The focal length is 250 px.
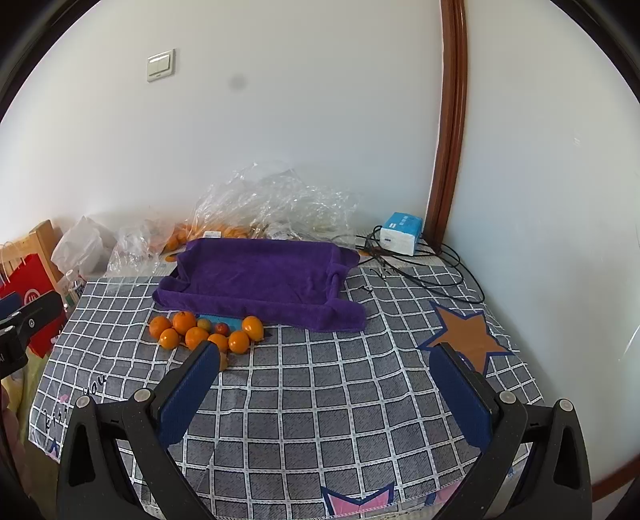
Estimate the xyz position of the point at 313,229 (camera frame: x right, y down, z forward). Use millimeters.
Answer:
(-29, -108, 617)

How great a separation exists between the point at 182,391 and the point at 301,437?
23.1cm

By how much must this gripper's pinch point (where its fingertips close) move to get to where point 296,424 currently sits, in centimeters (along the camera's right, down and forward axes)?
(-3.4, 14.6, 12.6)

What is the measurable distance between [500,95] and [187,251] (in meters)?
0.82

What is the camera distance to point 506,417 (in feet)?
0.17

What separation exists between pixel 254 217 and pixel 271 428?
20.00 inches

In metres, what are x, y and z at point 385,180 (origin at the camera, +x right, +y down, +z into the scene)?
(0.174, -0.261, 0.656)

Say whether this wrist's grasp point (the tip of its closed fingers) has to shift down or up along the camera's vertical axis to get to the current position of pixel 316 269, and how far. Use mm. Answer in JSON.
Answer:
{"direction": "up", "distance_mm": 43}

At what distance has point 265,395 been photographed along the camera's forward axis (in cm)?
28.5

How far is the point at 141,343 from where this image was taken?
32.0 cm

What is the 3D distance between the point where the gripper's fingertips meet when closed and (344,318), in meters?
0.26

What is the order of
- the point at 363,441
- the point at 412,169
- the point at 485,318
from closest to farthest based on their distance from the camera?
the point at 363,441 → the point at 485,318 → the point at 412,169

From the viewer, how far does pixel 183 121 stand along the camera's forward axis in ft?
1.60

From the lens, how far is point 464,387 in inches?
2.83

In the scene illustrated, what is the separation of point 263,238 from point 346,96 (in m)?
0.42

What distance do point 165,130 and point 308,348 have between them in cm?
66.0

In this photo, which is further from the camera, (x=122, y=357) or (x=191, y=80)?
(x=191, y=80)

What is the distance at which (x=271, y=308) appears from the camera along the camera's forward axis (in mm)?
380

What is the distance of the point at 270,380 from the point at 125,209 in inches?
28.07

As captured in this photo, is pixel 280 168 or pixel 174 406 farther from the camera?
pixel 280 168

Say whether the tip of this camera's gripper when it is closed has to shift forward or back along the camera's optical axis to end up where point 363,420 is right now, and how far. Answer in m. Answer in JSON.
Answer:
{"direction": "forward", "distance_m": 0.131}

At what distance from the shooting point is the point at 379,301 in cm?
43.7

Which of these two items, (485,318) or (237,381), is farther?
(485,318)

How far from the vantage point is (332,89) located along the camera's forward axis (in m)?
0.50

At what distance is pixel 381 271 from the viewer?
52.1cm

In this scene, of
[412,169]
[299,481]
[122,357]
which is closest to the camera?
[299,481]

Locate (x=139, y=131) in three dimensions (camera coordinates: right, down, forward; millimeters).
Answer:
(-523, -398, 465)
